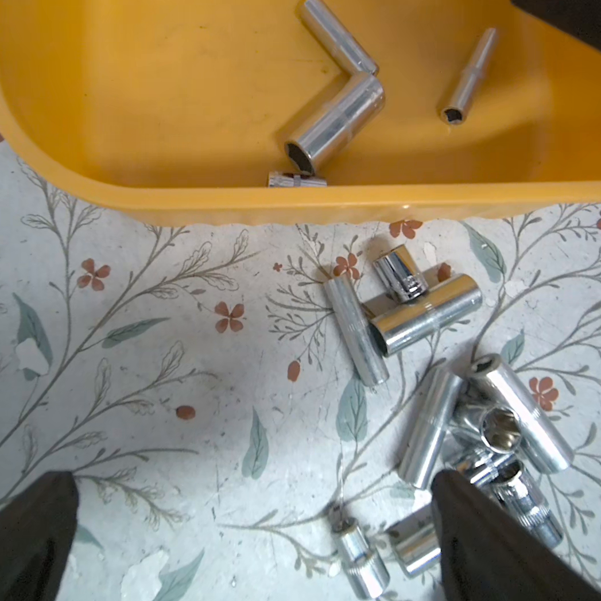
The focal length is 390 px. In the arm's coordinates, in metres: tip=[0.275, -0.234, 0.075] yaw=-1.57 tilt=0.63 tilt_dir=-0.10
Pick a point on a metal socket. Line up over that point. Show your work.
Metal socket: at (351, 320)
Spot straight below the gripper: (253, 427)
Error right in the image ≈ 0.043 m
Error up in the image ≈ 0.042 m
Image right, in the arm's axes = (cos(yaw), sin(yaw)) = (cos(-1.57), sin(-1.57)) = (0.001, -1.000)
Image up, in the arm's axes = (-sin(yaw), cos(yaw)) = (1.000, 0.001)
Move = error right · image right + error up · image up = 0.043 · (0.001, -1.000) + 0.042 · (1.000, 0.001) = (0.042, -0.043) m
Goal = tip + move = (0.275, -0.234) + (0.042, -0.043) = (0.317, -0.277) m
Length of the move = √(0.042² + (-0.043)²) = 0.060 m
Already lined up (within 0.02 m)? 0.060 ≥ 0.02, so no
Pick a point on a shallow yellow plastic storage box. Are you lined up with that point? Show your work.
Shallow yellow plastic storage box: at (156, 69)
Spot straight below the gripper: (253, 427)
Error right in the image ≈ -0.045 m
Error up in the image ≈ 0.151 m
Image right, in the arm's axes = (cos(yaw), sin(yaw)) = (cos(-1.57), sin(-1.57)) = (0.001, -1.000)
Image up, in the arm's axes = (-sin(yaw), cos(yaw)) = (1.000, 0.001)
Move = error right · image right + error up · image up = -0.045 · (0.001, -1.000) + 0.151 · (1.000, 0.001) = (0.151, 0.045) m
Goal = tip + move = (0.275, -0.234) + (0.151, 0.045) = (0.426, -0.189) m
Length of the move = √(0.151² + 0.045²) = 0.158 m
Lined up (within 0.02 m)? 0.158 ≥ 0.02, so no
